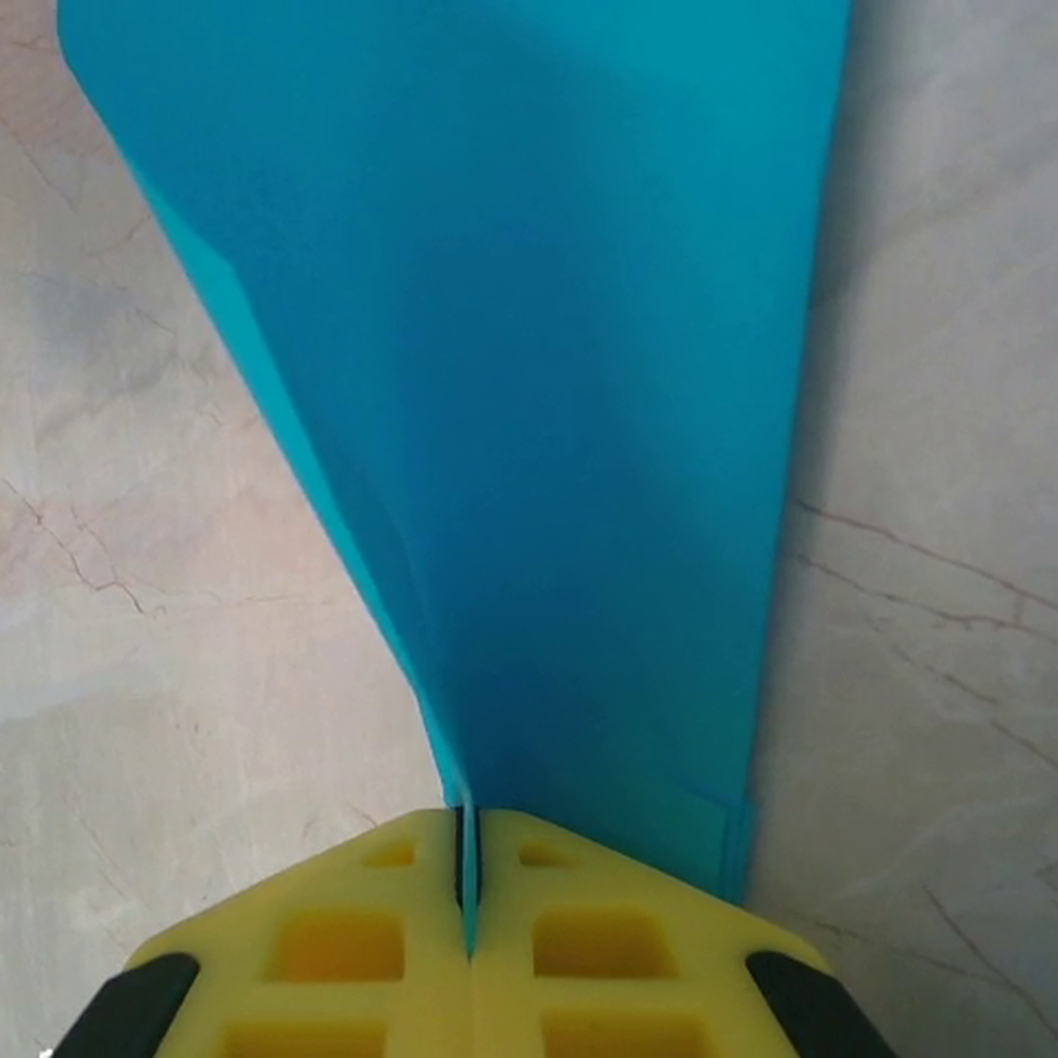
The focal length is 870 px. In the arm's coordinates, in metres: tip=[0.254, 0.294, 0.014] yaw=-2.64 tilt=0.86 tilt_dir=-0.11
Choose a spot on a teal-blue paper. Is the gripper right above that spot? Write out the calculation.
Teal-blue paper: pixel (494, 241)
Where the gripper would land: (507, 843)
Offset right in the image ≈ 0.008 m
Offset up in the image ≈ 0.063 m
Image right, in the arm's axes = (cos(yaw), sin(yaw)) = (cos(-2.64), sin(-2.64)) = (-0.877, -0.481)
Image up, in the arm's axes = (-sin(yaw), cos(yaw)) = (0.481, -0.877)
Move = offset right × image right + offset up × image up = 0.008 × (-0.877, -0.481) + 0.063 × (0.481, -0.877) = (0.023, -0.059) m
Target = tip + move = (0.254, 0.294) + (0.023, -0.059) = (0.277, 0.235) m
Distance to move = √(0.023² + (-0.059)²) = 0.063 m
Lined up (within 0.02 m)? 0.063 ≥ 0.02, so no
